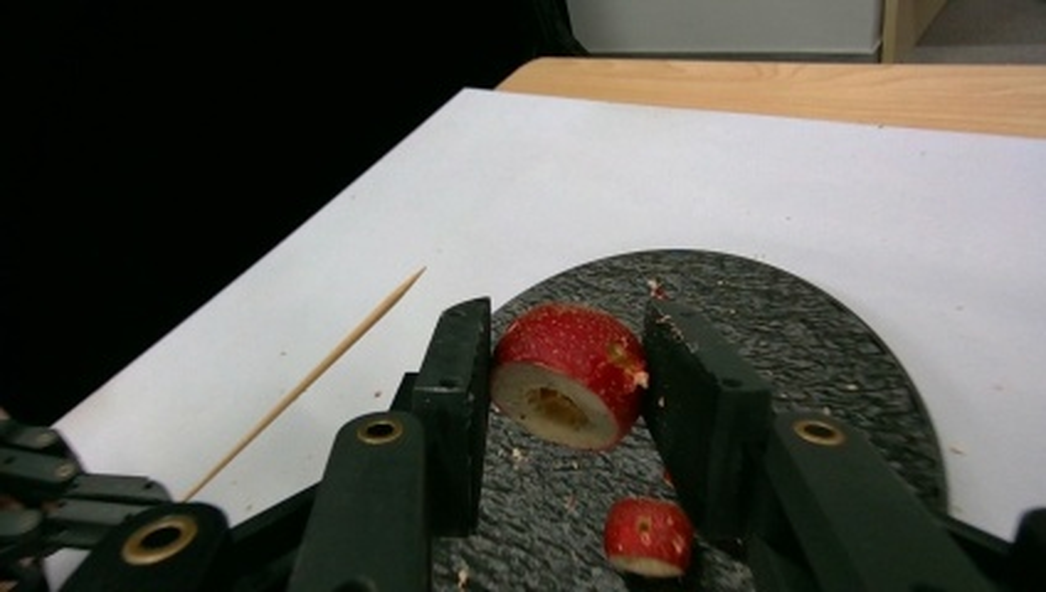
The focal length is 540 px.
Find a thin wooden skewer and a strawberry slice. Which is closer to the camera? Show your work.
Thin wooden skewer: at (393, 297), depth ≈ 37.7 cm
Strawberry slice: at (568, 376), depth ≈ 8.2 cm
Compare the depths: 8.2 < 37.7
Answer: strawberry slice
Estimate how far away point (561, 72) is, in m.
0.539
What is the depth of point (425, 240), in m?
0.409
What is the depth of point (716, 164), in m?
0.336
